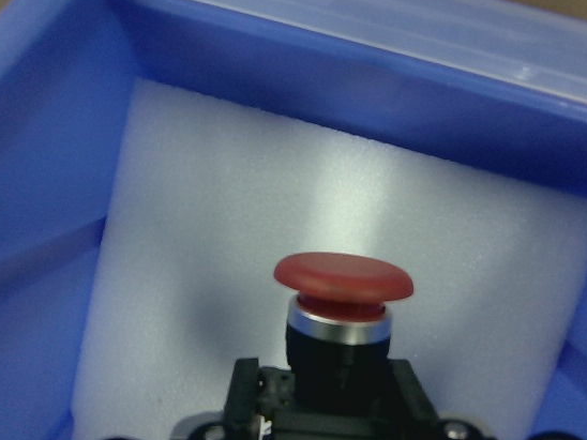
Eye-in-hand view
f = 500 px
Q1. Tell me how far into the scene the spot at (x=401, y=306) sits, measured from the camera.
A. 18.5 cm B. 8.5 cm C. 40.7 cm
A1. A. 18.5 cm

Q2. Tell me how far into the scene the spot at (x=139, y=252) sits, measured from the camera.
A. 74.8 cm B. 18.6 cm C. 9.3 cm D. 37.3 cm
A2. B. 18.6 cm

Q3. Tell me how far into the scene the spot at (x=374, y=315) sits, measured from the camera.
A. 21.4 cm B. 14.9 cm
A3. B. 14.9 cm

Q4. Tell me how far into the scene the spot at (x=318, y=375) sits, measured from the camera.
A. 7.5 cm B. 14.2 cm
A4. B. 14.2 cm

Q5. Tell me how far into the scene the spot at (x=62, y=183) sits, measured from the camera.
A. 8.6 cm B. 14.4 cm
A5. B. 14.4 cm

Q6. Tell me how far into the scene the spot at (x=405, y=411) sits, measured from the camera.
A. 12.8 cm B. 6.0 cm
A6. A. 12.8 cm

Q7. what is distance of the spot at (x=355, y=340) to the camera
A. 14.1 cm B. 28.0 cm C. 7.1 cm D. 3.6 cm
A7. A. 14.1 cm

